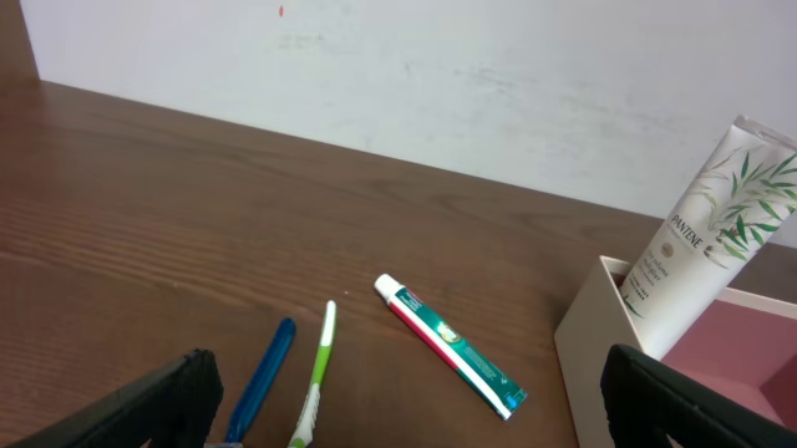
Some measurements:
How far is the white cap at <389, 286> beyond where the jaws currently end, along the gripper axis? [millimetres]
212 millimetres
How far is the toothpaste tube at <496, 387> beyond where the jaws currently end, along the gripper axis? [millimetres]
136 millimetres
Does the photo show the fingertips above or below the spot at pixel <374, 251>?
below
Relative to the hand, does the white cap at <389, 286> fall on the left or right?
left
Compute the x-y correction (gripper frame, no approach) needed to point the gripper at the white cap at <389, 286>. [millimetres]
left by 10 millimetres, then down by 124 millimetres
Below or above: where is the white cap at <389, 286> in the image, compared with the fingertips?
above
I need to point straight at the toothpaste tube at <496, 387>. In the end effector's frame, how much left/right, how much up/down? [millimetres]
right by 67 millimetres, then down by 157 millimetres
